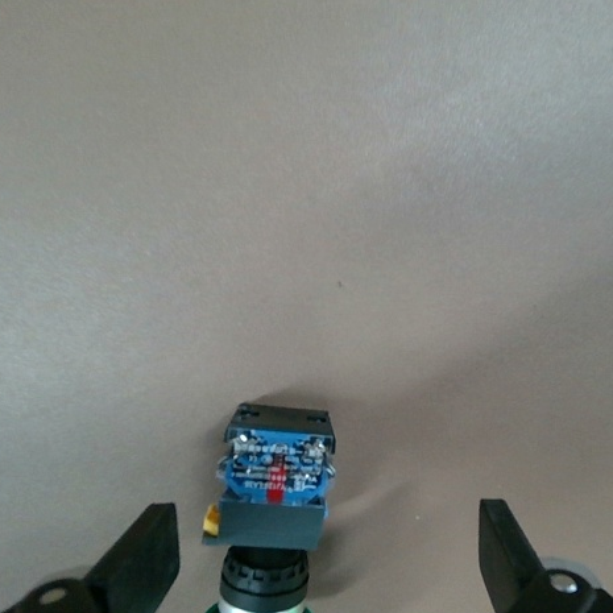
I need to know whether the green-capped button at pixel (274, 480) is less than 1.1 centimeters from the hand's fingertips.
Nope

